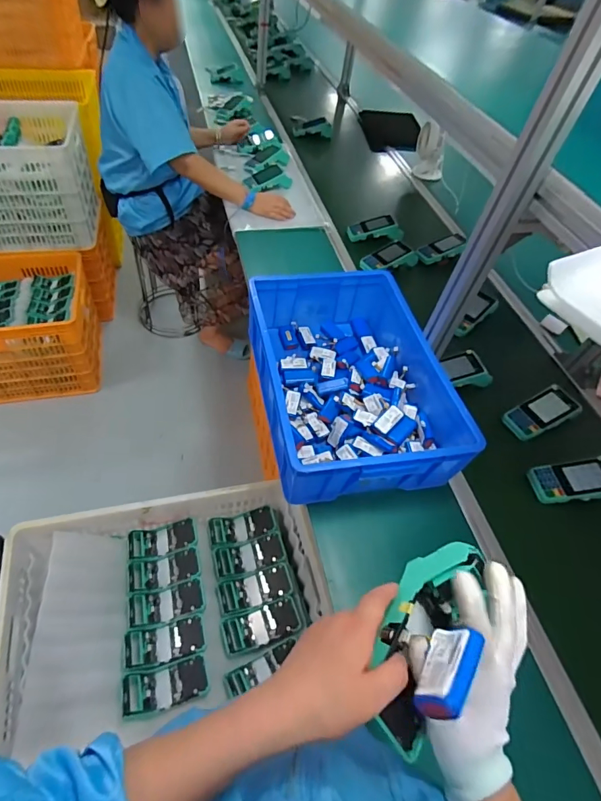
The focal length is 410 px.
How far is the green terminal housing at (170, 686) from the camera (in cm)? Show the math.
Endpoints: (121, 700), (207, 677)
True size ≈ 17.9 cm
Size in pixels = sqrt((207 - 121)^2 + (700 - 677)^2) = 89 px
Depth = focal length * true size / size in pixels = 410 * 17.9 / 89 = 82.5 cm
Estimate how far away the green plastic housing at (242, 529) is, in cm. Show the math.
Endpoints: (209, 535), (276, 519)
True size ≈ 17.6 cm
Size in pixels = sqrt((276 - 209)^2 + (535 - 519)^2) = 69 px
Depth = focal length * true size / size in pixels = 410 * 17.6 / 69 = 104.6 cm
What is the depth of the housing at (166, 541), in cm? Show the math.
Endpoints: (127, 548), (195, 532)
True size ≈ 17.2 cm
Size in pixels = sqrt((195 - 127)^2 + (548 - 532)^2) = 70 px
Depth = focal length * true size / size in pixels = 410 * 17.2 / 70 = 100.7 cm
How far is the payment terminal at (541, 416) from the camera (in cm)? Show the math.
Endpoints: (511, 432), (571, 397)
True size ≈ 15.7 cm
Size in pixels = sqrt((571 - 511)^2 + (432 - 397)^2) = 69 px
Depth = focal length * true size / size in pixels = 410 * 15.7 / 69 = 93.3 cm
